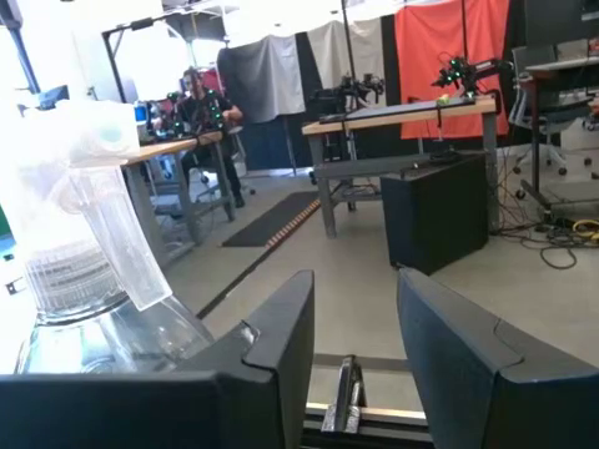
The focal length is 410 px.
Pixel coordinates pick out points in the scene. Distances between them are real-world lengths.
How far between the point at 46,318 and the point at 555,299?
2.061 m

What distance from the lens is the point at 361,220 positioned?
3.188 meters

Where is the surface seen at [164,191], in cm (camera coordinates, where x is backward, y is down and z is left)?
(-332.8, -26.5, 107.3)

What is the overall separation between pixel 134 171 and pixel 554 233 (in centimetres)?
266.6

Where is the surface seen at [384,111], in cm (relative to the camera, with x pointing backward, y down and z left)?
(-255.2, -71.9, -54.7)

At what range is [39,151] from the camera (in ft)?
0.364

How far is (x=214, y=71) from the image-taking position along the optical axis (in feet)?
14.751

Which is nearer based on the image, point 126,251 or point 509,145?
point 126,251

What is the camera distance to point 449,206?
2136mm

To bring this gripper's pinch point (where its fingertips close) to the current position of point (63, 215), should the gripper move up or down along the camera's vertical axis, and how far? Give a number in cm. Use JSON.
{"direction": "up", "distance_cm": 2.1}

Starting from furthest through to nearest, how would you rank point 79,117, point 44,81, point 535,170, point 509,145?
point 44,81
point 509,145
point 535,170
point 79,117

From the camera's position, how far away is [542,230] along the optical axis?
2.378 m

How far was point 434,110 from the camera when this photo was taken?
229.8 cm

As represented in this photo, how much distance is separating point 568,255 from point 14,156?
251.1 centimetres

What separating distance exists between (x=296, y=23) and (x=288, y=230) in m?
2.452

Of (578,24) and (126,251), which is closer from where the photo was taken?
(126,251)

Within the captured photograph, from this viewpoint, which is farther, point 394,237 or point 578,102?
point 578,102

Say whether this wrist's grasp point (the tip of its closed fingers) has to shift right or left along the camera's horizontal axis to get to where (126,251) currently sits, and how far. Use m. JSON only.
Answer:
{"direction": "left", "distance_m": 0.065}

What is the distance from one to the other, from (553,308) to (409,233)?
2.426ft

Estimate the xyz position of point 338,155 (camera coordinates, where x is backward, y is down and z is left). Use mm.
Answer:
(-2977, -509, -294)

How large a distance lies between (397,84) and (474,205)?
220.9 cm

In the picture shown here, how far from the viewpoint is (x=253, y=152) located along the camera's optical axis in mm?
5414

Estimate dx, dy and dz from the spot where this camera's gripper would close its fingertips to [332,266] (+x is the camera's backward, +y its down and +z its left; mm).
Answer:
(-2400, 239, -191)

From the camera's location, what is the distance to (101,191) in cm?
11.1

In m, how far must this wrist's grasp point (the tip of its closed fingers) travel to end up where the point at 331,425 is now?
0.216

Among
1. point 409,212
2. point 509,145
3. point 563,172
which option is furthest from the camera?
point 509,145

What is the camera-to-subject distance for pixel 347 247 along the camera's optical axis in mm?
2734
